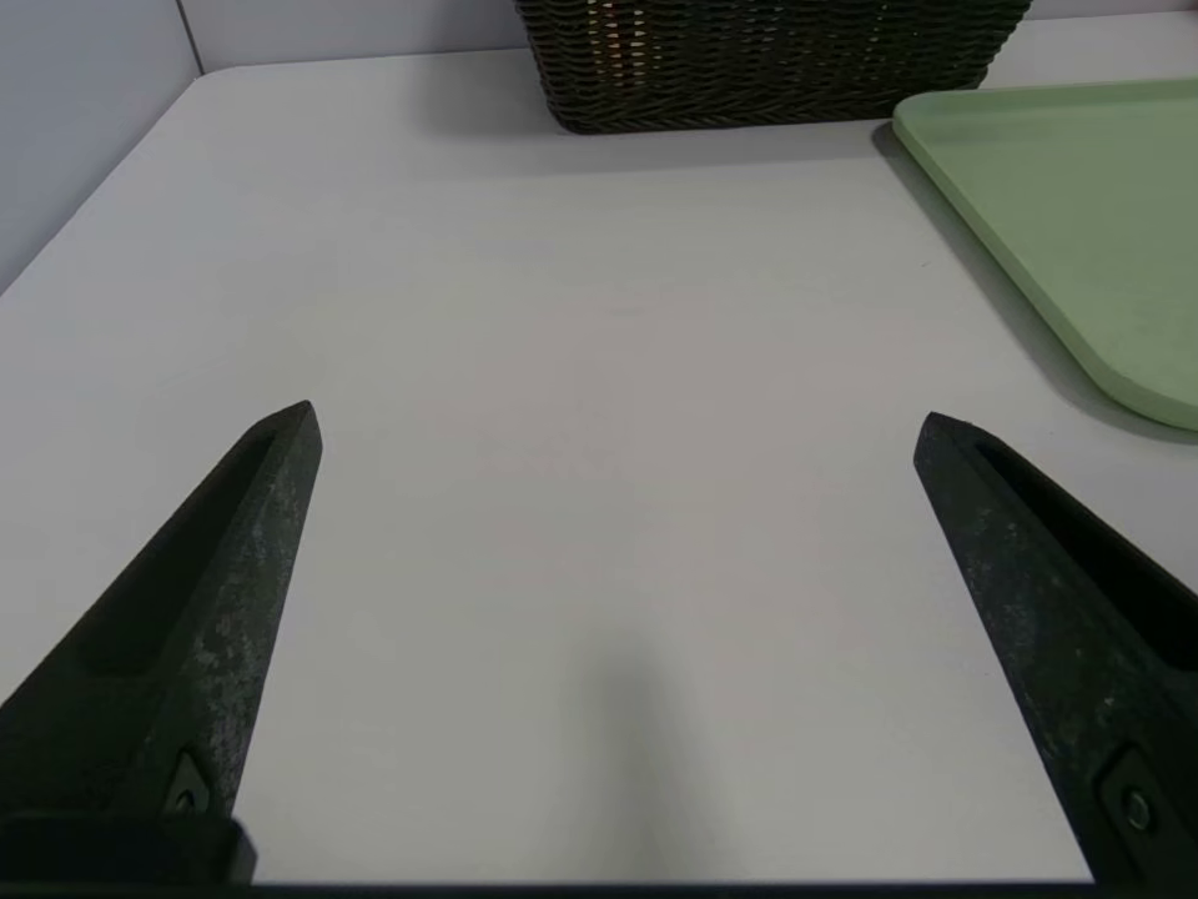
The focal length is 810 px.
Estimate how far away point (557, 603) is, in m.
0.22
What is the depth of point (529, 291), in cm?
33.3
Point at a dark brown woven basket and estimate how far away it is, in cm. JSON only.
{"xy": [652, 64], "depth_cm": 40.9}
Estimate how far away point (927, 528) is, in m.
0.23
